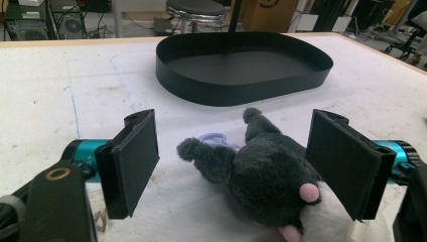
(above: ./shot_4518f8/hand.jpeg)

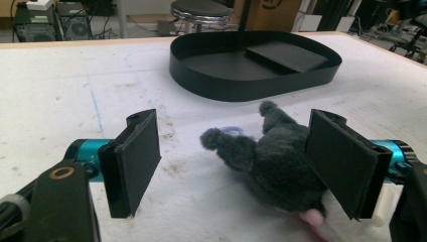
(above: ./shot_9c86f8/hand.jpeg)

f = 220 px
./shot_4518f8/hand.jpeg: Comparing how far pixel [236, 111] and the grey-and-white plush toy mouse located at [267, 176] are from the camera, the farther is pixel [236, 111].
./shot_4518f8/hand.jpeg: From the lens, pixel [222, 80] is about 0.309 meters away.
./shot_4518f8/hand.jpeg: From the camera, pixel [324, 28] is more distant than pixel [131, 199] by 1.257 meters.
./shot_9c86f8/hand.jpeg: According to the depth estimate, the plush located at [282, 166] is 0.139 meters from the camera.
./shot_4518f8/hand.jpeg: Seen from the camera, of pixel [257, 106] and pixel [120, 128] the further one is pixel [257, 106].
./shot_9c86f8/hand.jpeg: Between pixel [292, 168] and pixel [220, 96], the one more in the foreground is pixel [292, 168].
